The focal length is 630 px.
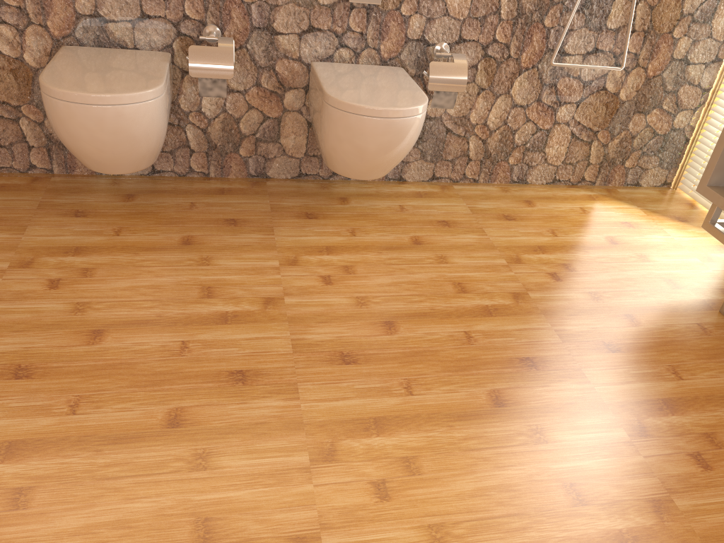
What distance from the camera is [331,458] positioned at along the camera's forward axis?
1.46 m

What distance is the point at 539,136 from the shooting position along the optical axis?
2.77 metres

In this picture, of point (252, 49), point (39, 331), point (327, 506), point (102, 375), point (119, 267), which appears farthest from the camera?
point (252, 49)

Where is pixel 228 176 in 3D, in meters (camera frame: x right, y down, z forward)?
(-0.55, -0.39, 2.60)

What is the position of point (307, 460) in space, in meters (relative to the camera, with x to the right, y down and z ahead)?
(-0.12, 0.44, 1.44)

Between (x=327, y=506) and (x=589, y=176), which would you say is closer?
(x=327, y=506)

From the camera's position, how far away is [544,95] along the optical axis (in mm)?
2668

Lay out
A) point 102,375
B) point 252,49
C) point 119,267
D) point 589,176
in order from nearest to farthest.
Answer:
point 102,375
point 119,267
point 252,49
point 589,176

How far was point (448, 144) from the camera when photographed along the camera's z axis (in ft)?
8.89

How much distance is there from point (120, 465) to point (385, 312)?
0.89 metres

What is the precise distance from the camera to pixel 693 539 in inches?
54.5

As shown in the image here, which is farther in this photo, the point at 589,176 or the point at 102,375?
the point at 589,176

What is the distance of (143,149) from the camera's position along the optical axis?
2.06 meters

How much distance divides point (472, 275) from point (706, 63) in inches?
60.5

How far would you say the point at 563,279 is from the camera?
2.25 m

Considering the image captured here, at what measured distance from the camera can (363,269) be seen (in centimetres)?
215

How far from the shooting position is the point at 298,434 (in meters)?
1.51

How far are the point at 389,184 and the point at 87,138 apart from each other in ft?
4.18

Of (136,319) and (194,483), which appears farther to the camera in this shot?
(136,319)

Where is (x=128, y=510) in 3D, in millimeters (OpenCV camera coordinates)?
(-479, 490, 1285)

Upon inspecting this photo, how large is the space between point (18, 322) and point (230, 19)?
127cm

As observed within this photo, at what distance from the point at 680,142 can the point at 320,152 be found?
68.2 inches

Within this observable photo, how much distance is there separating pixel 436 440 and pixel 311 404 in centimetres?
33
